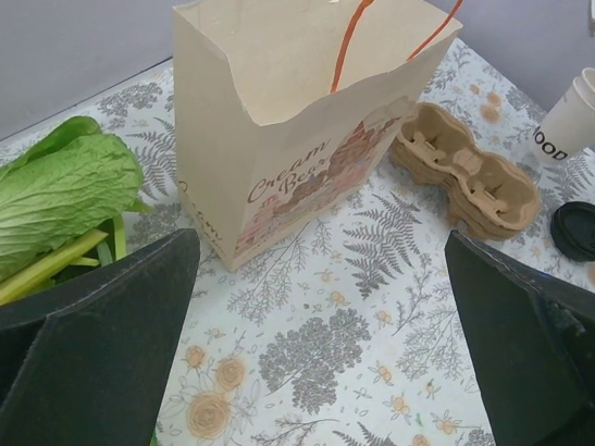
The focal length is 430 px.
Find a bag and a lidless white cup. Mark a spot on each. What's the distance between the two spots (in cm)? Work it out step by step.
Bag: at (273, 147), depth ~ 28.6 cm
Lidless white cup: at (572, 125), depth ~ 59.6 cm
Offset in the image plane ~ 38.7 cm
Depth offset = 59.6 - 28.6 = 31.0 cm
Distance = sqrt(offset in the image plane**2 + depth offset**2) = sqrt(38.7**2 + 31.0**2) = 49.6 cm
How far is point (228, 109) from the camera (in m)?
0.275
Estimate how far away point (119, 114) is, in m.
0.531
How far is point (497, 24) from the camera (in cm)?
78.4
